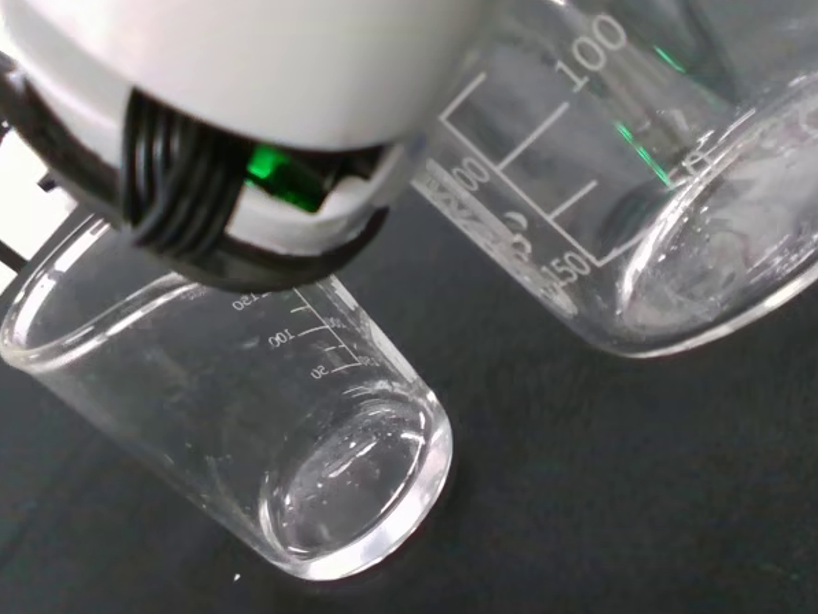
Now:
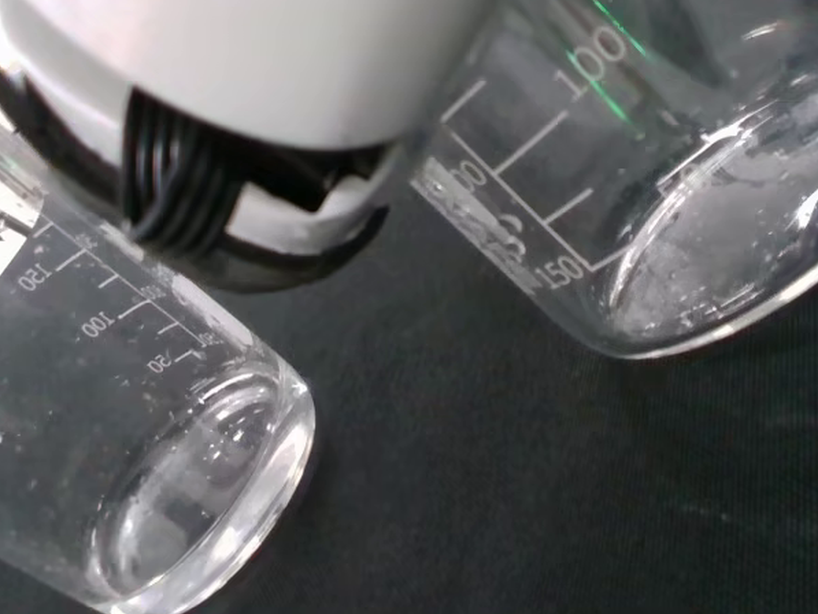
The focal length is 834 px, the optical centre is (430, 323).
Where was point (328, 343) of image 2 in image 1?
[453, 371]
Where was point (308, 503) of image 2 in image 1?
[451, 506]
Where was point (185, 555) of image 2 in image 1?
[349, 536]
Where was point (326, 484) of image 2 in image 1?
[466, 492]
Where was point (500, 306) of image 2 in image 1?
[614, 371]
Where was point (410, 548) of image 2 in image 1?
[547, 555]
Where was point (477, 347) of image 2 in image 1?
[595, 402]
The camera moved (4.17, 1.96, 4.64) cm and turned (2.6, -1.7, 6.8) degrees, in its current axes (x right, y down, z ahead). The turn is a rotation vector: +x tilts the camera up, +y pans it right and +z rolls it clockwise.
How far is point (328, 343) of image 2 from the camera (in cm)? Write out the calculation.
In image 1: (453, 371)
Lens distortion: small
Without the rotation = (453, 371) rotated by (-2.6, 1.7, -6.8) degrees = (486, 405)
Disparity in x = 486 − 328 = 158 px
Pixels from centre = 486 − 430 = 56 px
Depth = (focal length × move right − pixels from centre × move ahead) / disparity = (834 × 4.17 − 56 × 4.64) / 158 = (3477.78 − 259.84) / 158 = 3217.94 / 158 = 20.4 cm
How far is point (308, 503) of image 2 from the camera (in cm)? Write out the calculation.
In image 1: (451, 506)
Lens distortion: small
Without the rotation = (451, 506) rotated by (-2.6, 1.7, -6.8) degrees = (500, 541)
Disparity in x = 500 − 308 = 192 px
Pixels from centre = 500 − 430 = 70 px
Depth = (focal length × move right − pixels from centre × move ahead) / disparity = (834 × 4.17 − 70 × 4.64) / 192 = (3477.78 − 324.8) / 192 = 3152.98 / 192 = 16.4 cm
